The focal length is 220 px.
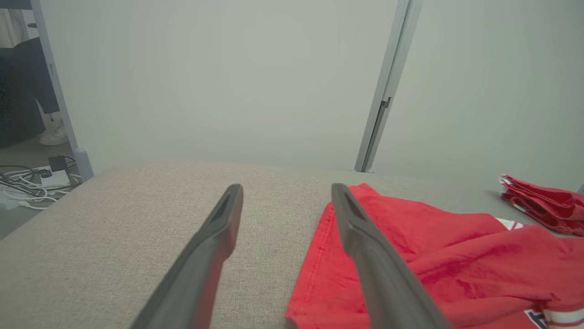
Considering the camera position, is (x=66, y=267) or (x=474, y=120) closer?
(x=66, y=267)

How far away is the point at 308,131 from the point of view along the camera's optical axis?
74.8cm

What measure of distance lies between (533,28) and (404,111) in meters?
0.465

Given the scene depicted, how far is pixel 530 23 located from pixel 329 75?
25.45 inches

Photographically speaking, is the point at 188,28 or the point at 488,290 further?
the point at 188,28

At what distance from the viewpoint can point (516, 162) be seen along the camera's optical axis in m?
0.853

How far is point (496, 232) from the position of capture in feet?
0.888

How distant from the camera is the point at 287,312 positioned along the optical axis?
0.617 ft

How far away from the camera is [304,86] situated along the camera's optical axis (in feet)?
2.246

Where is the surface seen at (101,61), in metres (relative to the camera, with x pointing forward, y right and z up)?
(0.617, -0.538, 0.279)

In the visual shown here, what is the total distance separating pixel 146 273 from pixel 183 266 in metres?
0.209

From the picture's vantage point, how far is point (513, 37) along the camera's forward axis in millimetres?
656

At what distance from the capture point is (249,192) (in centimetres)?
36.9

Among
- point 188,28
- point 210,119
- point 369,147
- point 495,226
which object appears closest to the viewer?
point 495,226

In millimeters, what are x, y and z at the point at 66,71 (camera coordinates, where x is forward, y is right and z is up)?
(622, -653, 260)

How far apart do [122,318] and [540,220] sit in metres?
0.618

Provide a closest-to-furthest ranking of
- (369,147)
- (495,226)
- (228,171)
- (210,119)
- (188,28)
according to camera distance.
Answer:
(495,226) → (228,171) → (188,28) → (210,119) → (369,147)

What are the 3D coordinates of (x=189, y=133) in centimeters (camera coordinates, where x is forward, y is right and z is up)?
(72.5, -32.6, 8.5)

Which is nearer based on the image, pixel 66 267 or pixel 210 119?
pixel 66 267

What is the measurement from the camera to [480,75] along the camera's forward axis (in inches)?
27.72

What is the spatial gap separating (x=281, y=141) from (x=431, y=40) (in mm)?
550

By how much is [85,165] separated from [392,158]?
1.088m

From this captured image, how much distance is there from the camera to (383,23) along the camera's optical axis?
62.6cm
